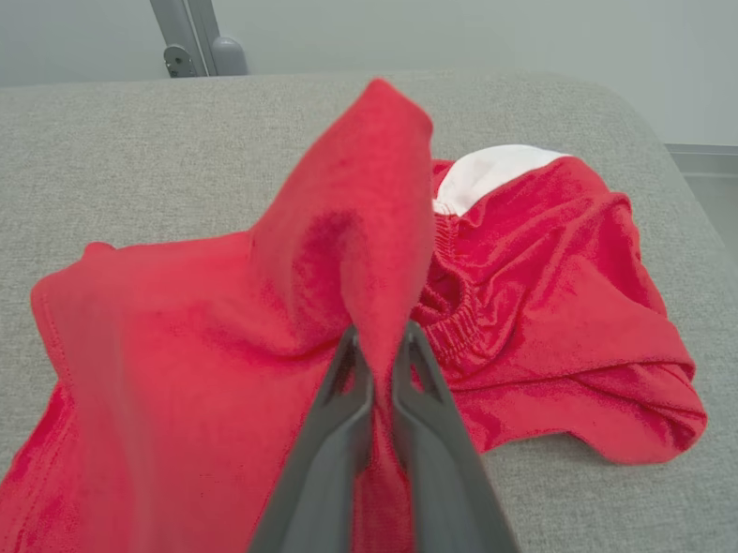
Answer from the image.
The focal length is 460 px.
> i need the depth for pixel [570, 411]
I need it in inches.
7.8 in
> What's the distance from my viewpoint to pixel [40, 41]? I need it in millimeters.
592 mm
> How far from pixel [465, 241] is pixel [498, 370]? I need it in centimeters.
7.1 cm
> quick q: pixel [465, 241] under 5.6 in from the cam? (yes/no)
no
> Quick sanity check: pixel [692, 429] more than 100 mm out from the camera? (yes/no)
yes
